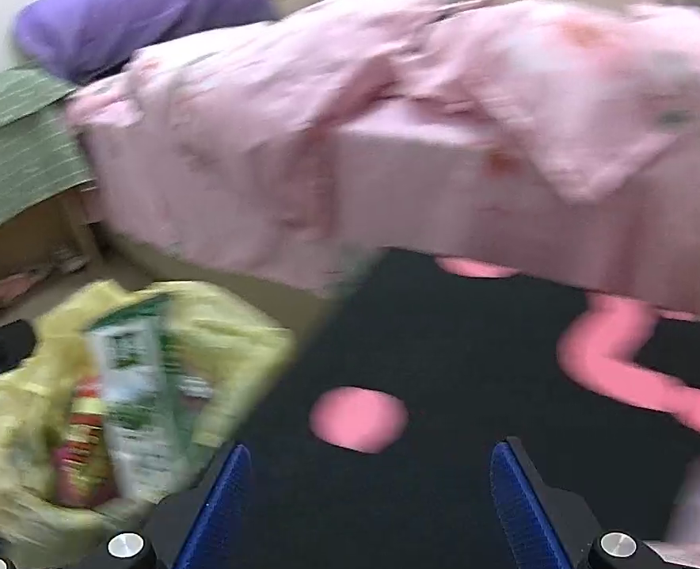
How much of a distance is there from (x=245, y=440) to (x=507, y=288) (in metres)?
0.215

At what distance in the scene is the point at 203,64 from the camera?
61.6 cm

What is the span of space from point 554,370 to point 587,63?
251 mm

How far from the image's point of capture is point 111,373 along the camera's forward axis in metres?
0.327

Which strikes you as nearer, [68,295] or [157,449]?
[157,449]

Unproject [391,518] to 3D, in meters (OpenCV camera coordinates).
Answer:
(0.019, 0.111, 0.215)

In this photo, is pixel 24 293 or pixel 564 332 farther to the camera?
pixel 24 293

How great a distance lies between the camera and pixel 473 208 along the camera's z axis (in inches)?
18.69

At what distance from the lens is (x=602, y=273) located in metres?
0.389

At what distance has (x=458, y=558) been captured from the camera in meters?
0.193

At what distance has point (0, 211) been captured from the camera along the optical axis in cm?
134.3

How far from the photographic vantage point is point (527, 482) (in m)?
0.090

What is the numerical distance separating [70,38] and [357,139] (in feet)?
5.368

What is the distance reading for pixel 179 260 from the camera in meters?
1.191

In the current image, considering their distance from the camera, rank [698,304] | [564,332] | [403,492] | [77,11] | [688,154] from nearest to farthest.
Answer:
[403,492]
[564,332]
[688,154]
[698,304]
[77,11]

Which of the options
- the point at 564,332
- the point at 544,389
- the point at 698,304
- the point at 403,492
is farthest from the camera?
the point at 698,304

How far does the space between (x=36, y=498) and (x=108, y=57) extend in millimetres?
1865

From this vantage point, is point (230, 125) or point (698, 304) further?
point (230, 125)

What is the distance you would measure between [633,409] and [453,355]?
11.8 cm

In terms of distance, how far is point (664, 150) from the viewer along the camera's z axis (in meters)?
0.349

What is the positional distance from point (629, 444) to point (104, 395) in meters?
0.350

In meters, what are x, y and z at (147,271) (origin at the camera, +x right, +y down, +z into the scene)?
(-0.662, -0.052, 1.511)

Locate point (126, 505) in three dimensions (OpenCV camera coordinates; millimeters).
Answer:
(-136, 129, 251)
